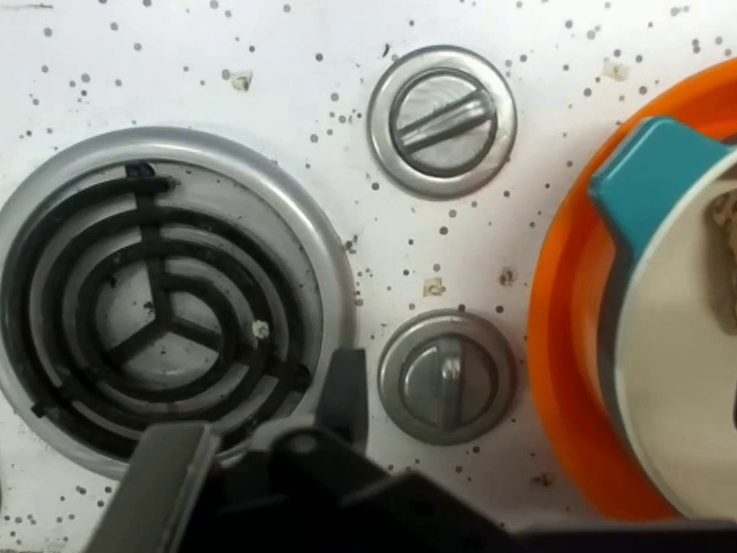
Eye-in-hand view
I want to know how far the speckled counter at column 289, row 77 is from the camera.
25.0cm.

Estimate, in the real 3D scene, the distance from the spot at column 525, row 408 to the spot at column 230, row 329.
11.7cm.

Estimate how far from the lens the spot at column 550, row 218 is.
25.2cm.

